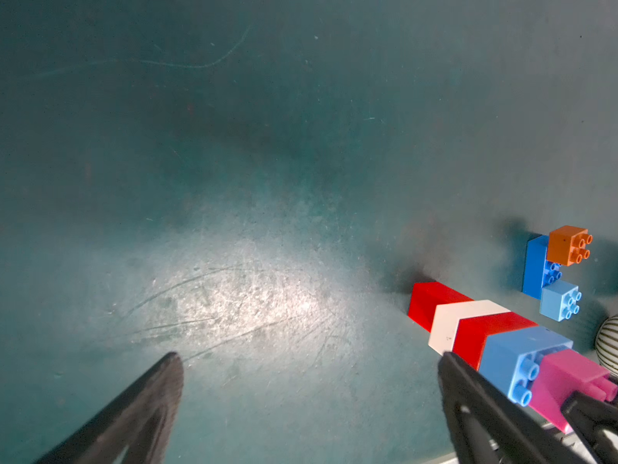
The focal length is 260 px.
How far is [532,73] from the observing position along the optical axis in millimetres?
238

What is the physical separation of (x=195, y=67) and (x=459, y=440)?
18.7cm

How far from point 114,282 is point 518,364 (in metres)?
0.233

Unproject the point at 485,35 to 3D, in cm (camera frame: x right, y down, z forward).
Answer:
(14.3, -14.9, 20.6)

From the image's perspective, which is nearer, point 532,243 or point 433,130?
point 433,130

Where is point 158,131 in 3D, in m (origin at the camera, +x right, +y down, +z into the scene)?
(-0.078, -0.049, 0.134)

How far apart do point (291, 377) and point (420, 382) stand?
15.0cm

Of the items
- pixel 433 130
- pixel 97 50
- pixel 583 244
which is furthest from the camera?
pixel 583 244

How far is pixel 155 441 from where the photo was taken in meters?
0.082

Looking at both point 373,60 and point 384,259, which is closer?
point 373,60

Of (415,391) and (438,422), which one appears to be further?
(438,422)

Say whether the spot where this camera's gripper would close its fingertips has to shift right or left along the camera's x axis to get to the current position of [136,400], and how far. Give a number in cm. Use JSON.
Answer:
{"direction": "left", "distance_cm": 4.8}

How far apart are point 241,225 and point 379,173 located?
107mm

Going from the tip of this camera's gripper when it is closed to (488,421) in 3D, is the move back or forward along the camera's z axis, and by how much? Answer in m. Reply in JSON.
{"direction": "back", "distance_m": 0.024}

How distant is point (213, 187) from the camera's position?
15.0cm

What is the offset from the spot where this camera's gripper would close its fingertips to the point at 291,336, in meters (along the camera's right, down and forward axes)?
(-0.014, 0.024, 0.097)

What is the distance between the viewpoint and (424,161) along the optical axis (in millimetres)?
209

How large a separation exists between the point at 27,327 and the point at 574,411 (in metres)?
0.286

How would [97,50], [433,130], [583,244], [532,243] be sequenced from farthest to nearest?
[532,243], [583,244], [433,130], [97,50]

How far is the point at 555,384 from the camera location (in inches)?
5.82

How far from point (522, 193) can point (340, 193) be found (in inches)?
8.60

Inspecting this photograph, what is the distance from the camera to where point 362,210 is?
0.638 feet

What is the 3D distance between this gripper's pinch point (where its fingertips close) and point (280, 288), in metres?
0.088

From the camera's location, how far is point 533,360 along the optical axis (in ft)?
0.505

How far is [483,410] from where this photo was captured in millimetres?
74

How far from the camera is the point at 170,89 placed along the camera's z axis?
5.21 inches

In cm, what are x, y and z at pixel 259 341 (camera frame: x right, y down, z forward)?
(-3.5, 7.1, 18.4)
